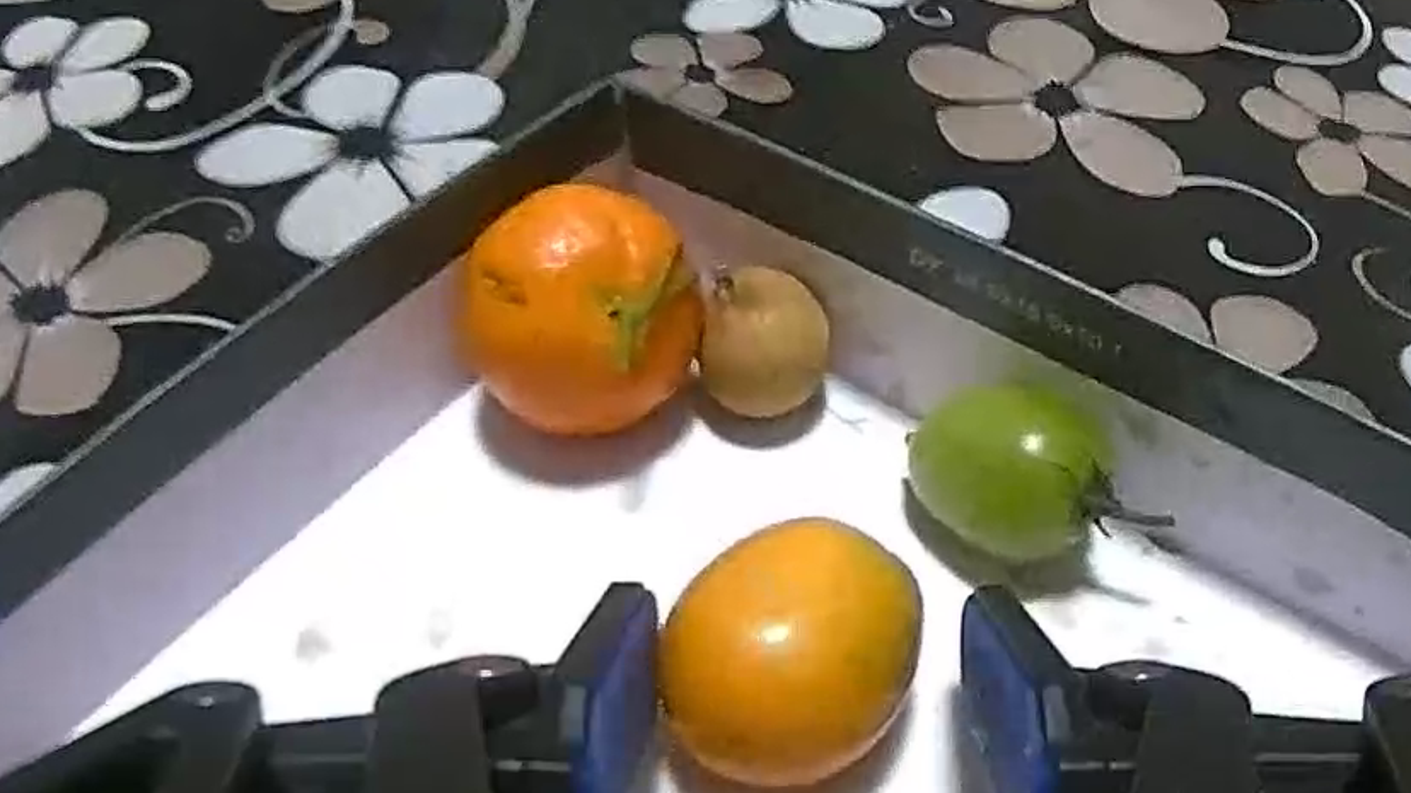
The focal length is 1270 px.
check: width of the small brown fruit seen at x=768, y=343 < 4 cm? Answer: yes
Planning a pinch grasp on the green tomato seen at x=1012, y=474: how wide is it? I need it in centimeters. Answer: The green tomato seen at x=1012, y=474: about 3.0 cm.
hey which is further back, the green tomato seen at x=1012, y=474 or the orange-yellow tomato seen at x=790, y=650 Answer: I think the green tomato.
Could you tell me how far apart the orange-yellow tomato seen at x=790, y=650 and the green tomato seen at x=1012, y=474 really are? I need it in centimeters. Answer: Approximately 5.9 cm.
